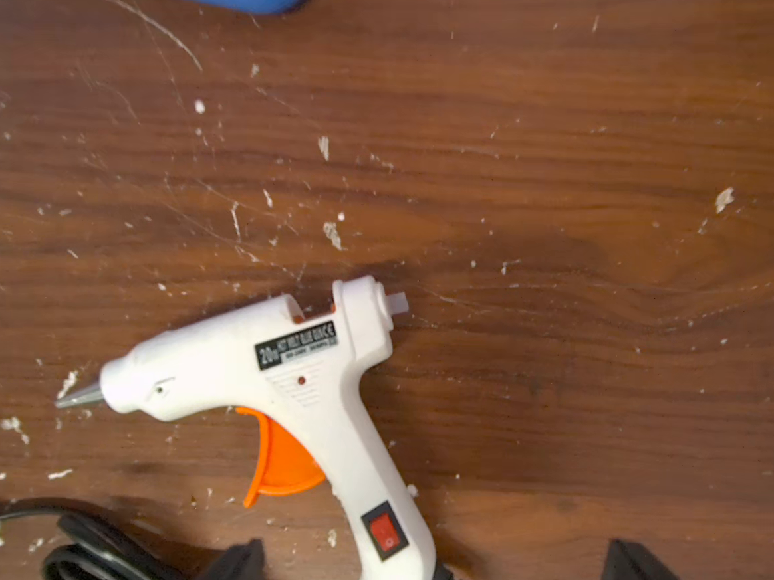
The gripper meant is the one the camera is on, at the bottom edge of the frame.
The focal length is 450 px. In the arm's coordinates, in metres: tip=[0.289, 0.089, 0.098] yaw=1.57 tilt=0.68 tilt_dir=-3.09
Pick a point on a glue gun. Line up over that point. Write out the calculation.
Glue gun: at (282, 365)
Going straight down, the gripper lands at: (437, 508)
Error right in the picture ≈ -0.055 m
Error up in the picture ≈ 0.048 m
Picture right, in the arm's axes = (cos(yaw), sin(yaw)) = (cos(1.57), sin(1.57)) = (0.001, 1.000)
Picture up, in the arm's axes = (-sin(yaw), cos(yaw)) = (-1.000, 0.001)
Move = error right · picture right + error up · picture up = -0.055 · (0.001, 1.000) + 0.048 · (-1.000, 0.001) = (-0.048, -0.055) m
New position = tip + move = (0.289, 0.089) + (-0.048, -0.055) = (0.241, 0.034) m
Length of the move = √((-0.048)² + (-0.055)²) = 0.073 m
Lined up before the move (within 0.02 m)? 0.073 ≥ 0.02, so no
